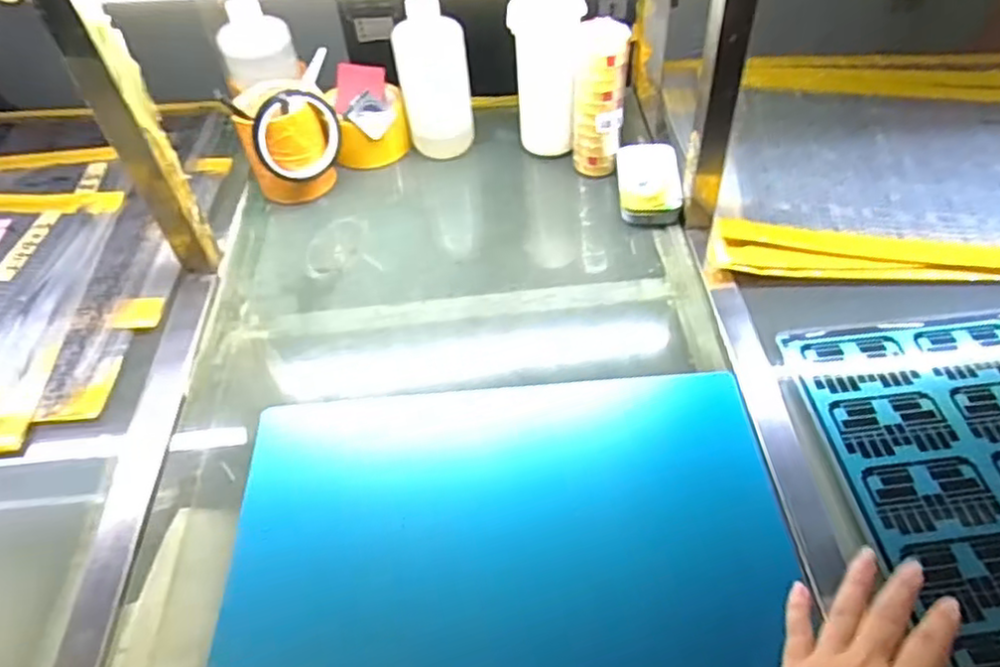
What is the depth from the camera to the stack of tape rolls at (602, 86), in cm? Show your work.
Edges: (606, 15), (588, 177)
Physical size across the view ≈ 16.8 cm
Size in pixels = √((606 − 588)² + (177 − 15)²) = 163 px
Focal length ≈ 680 px
Depth = focal length × physical size ÷ size in pixels = 680 × 16.8 ÷ 163 = 70.1 cm
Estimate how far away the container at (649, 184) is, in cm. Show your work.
Edges: (649, 143), (649, 226)
Physical size across the view ≈ 9.0 cm
Size in pixels = 226 − 143 = 83 px
Depth = focal length × physical size ÷ size in pixels = 680 × 9.0 ÷ 83 = 73.7 cm
